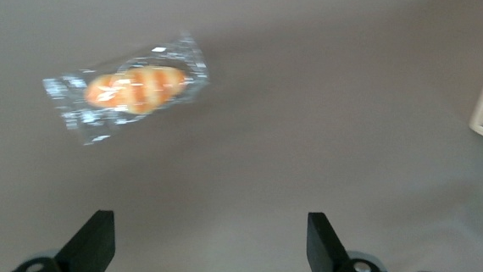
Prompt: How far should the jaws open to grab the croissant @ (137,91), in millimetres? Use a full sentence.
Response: A grasp on the croissant @ (137,91) requires a jaw opening of about 63mm.

